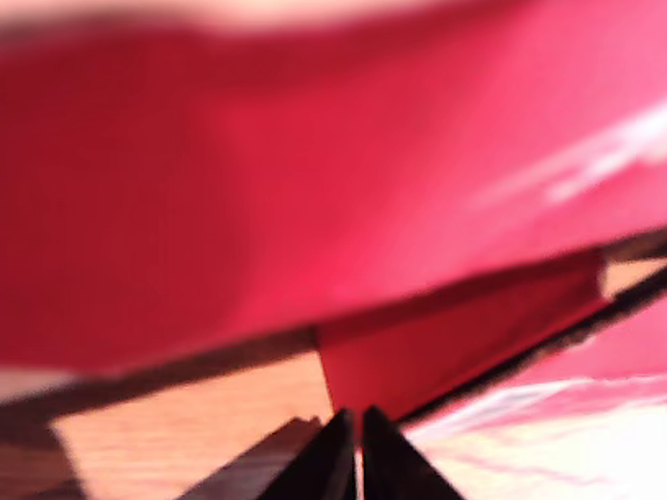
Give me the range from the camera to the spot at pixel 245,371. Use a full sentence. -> The depth of the spot at pixel 245,371 is 6.6 in.
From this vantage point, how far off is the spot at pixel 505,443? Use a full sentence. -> The distance between the camera and the spot at pixel 505,443 comes out to 7.6 in.
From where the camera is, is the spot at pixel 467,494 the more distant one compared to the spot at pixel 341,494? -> Yes.
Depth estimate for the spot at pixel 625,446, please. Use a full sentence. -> The photo places the spot at pixel 625,446 at a depth of 8.5 in.
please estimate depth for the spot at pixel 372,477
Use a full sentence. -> The spot at pixel 372,477 appears at a camera distance of 4.3 in.
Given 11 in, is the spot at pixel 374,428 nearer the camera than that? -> Yes.
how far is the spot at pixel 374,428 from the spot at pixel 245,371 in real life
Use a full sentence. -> The direct distance between the spot at pixel 245,371 and the spot at pixel 374,428 works out to 2.2 in.
